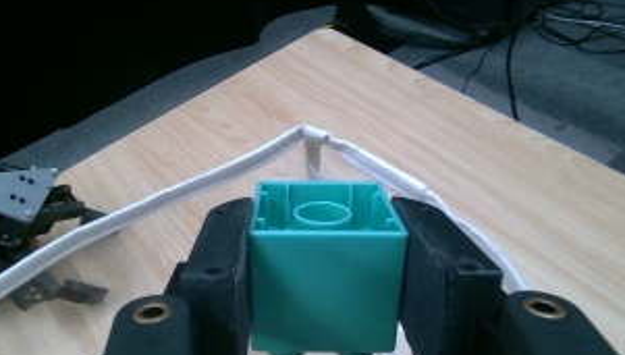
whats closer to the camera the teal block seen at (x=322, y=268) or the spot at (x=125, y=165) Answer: the teal block seen at (x=322, y=268)
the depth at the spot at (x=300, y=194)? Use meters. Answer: 0.108 m
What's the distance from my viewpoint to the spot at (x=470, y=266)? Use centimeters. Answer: 7.0 cm
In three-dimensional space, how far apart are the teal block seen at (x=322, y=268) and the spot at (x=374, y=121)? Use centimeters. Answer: 48.8 cm
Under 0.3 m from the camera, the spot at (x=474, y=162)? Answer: no
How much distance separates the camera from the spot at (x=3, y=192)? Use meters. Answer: 0.339 m
